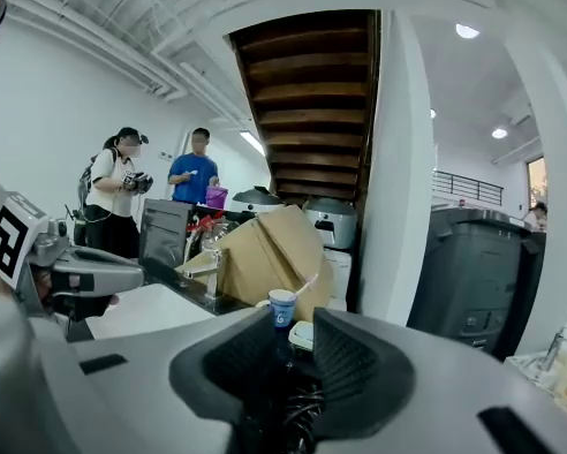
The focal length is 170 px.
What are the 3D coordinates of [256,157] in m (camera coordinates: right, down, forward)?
(-0.721, -1.814, 4.365)

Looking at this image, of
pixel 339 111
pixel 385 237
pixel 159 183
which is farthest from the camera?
pixel 159 183

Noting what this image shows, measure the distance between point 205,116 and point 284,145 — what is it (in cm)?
179.1

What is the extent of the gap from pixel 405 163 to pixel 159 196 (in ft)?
9.403

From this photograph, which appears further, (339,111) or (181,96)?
(181,96)

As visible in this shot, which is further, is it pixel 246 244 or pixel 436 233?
pixel 436 233

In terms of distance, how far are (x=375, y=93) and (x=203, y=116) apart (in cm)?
273.1

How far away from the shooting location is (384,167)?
3.946 ft

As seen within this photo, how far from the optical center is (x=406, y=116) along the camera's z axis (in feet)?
2.076

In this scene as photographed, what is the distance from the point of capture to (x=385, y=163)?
1.149m

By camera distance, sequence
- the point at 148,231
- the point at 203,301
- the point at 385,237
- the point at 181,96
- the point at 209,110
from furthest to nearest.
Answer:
the point at 209,110 → the point at 181,96 → the point at 148,231 → the point at 385,237 → the point at 203,301

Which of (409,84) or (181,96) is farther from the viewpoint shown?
(181,96)

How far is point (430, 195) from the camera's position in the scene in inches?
21.31

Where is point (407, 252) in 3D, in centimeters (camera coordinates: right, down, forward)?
(47.3, 10.2, 57.4)

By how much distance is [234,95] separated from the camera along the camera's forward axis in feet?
7.101

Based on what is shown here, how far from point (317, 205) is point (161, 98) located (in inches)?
103.59

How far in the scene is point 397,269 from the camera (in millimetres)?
596

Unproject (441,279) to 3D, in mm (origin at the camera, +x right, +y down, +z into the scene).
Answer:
(736, 252, 616)

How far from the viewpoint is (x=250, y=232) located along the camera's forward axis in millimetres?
511

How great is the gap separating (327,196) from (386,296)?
2.056m

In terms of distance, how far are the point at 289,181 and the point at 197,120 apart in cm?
193.1

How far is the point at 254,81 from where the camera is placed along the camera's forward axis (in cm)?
153.1

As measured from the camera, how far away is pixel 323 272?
31.82 inches
